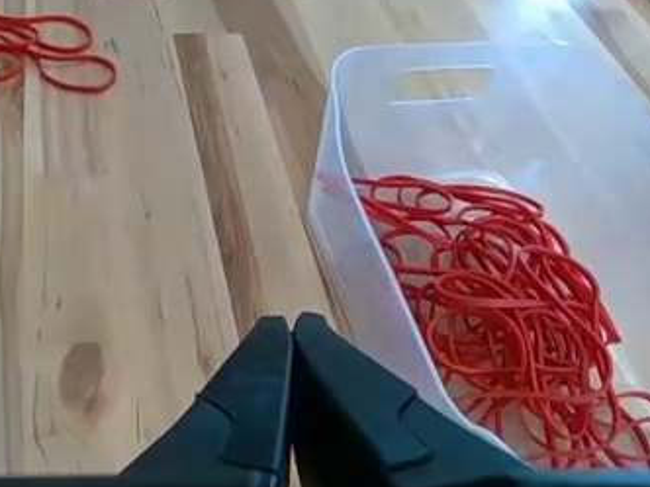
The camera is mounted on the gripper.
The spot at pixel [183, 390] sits 247 mm from the camera.
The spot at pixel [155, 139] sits 324 mm from the camera.
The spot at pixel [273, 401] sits 72 mm from the camera.
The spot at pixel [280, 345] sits 89 mm from the camera.
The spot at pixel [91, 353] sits 246 mm from the camera.
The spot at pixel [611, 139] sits 417 mm from the camera.
